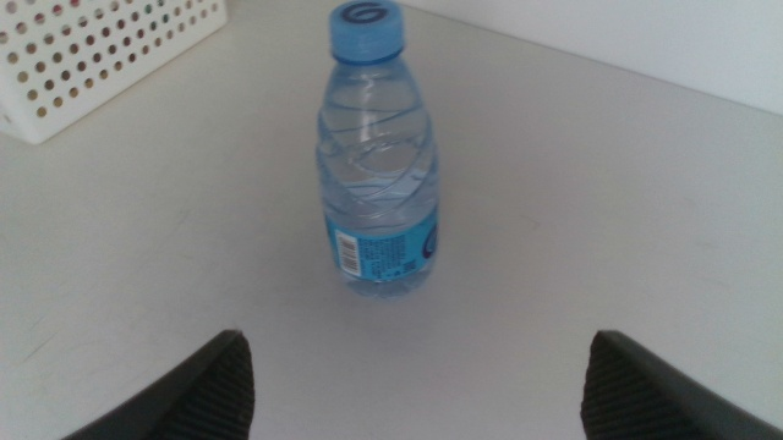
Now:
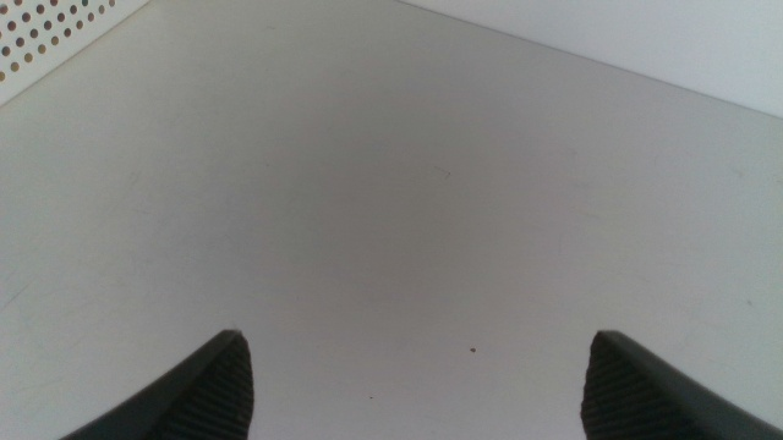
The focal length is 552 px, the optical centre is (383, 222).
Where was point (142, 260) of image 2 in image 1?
[181, 313]
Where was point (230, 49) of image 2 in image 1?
[295, 79]
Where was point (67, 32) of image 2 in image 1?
[129, 59]
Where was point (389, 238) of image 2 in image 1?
[470, 300]
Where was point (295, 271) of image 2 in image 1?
[355, 336]
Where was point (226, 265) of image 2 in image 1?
[275, 324]
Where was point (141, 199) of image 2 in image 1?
[187, 241]
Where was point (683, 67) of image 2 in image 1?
out of view
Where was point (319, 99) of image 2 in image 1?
hidden
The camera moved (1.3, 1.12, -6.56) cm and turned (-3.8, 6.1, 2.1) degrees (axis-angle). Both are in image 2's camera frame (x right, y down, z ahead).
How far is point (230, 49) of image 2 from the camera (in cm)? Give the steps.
Match in image 1: (295, 79)
Lens distortion: small
Without the rotation = (295, 79) rotated by (3.8, -6.1, -2.1) degrees = (225, 40)
Parallax in y = 40 - 49 = -9 px, too small to triangulate
Depth ≈ 57.5 cm
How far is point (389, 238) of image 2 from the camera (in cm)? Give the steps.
Match in image 1: (470, 300)
Lens distortion: small
Without the rotation = (470, 300) rotated by (3.8, -6.1, -2.1) degrees = (412, 260)
Parallax in x = 412 - 389 = 23 px
Pixels from centre = 412 - 383 = 29 px
Depth = (focal length * move right - pixels from centre * move ahead) / parallax = (552 * 1.3 - 29 * (-6.56)) / 23 = (717.6 - (-190.24)) / 23 = 907.84 / 23 = 39.5 cm
